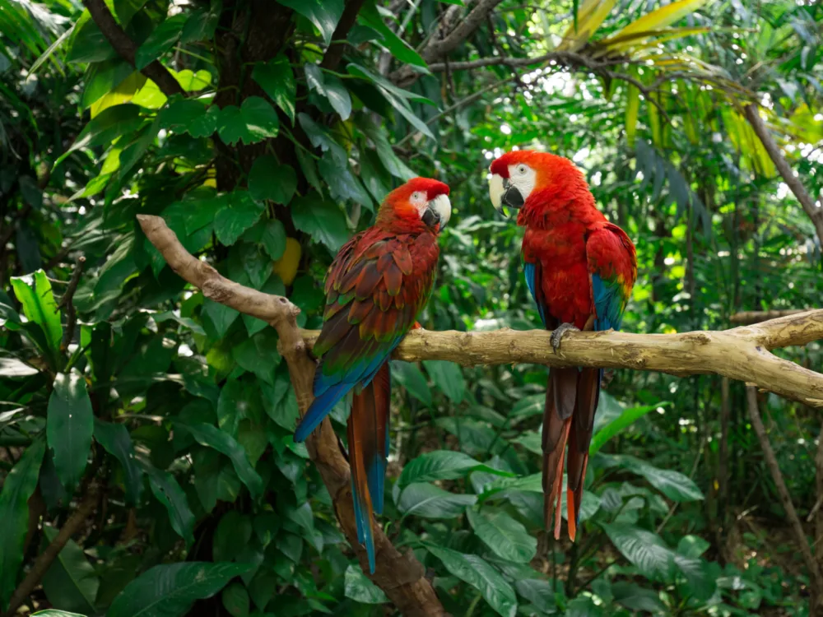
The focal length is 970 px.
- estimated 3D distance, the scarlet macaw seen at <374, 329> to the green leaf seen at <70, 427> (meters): 0.67
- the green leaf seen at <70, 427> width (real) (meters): 0.10
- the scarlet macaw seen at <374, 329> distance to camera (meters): 1.74
